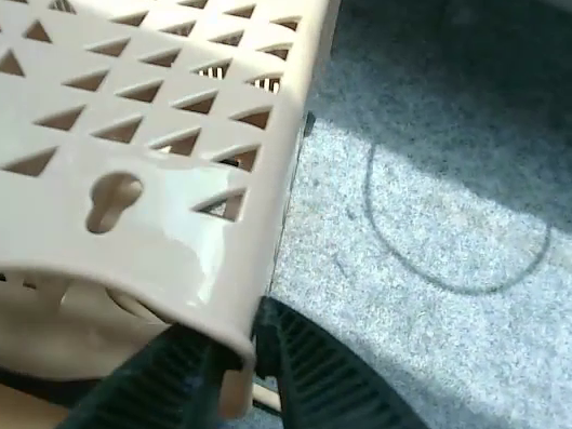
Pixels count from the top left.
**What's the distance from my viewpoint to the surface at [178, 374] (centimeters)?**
10

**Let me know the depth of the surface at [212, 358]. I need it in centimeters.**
10

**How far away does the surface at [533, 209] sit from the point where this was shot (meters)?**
0.24

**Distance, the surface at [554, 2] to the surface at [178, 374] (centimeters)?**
33

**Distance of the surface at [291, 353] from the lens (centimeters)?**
10

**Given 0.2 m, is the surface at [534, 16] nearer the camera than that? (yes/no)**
No.

